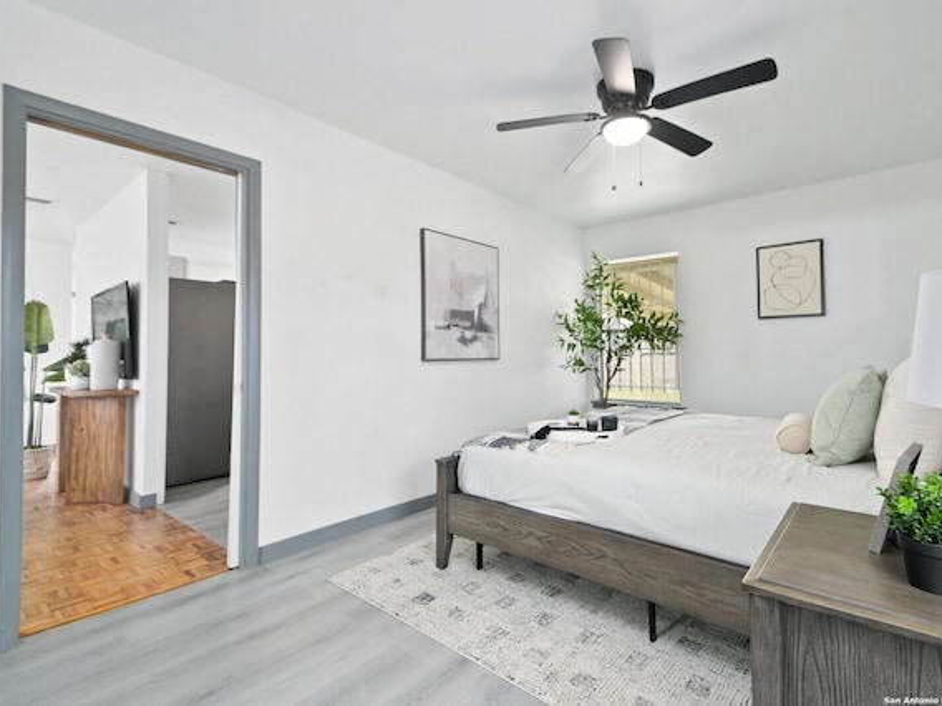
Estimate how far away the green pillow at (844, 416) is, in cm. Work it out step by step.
Opposite edges: (856, 369), (837, 466)
Physical size ≈ 38.3 cm
Size in the image = √((856 − 837)² + (466 − 369)²) = 99 px
Focal length ≈ 480 px
Depth = focal length × physical size ÷ size in the image = 480 × 38.3 ÷ 99 = 185.7 cm
